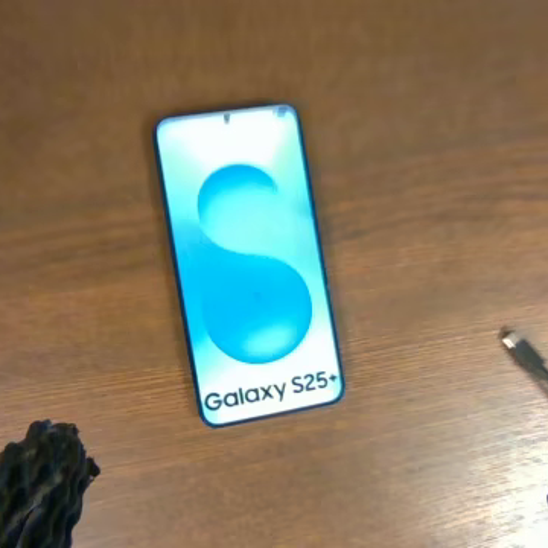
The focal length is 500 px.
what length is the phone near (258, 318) 158 millimeters
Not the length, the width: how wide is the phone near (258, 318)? 73 millimeters
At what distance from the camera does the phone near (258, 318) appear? 252 millimeters
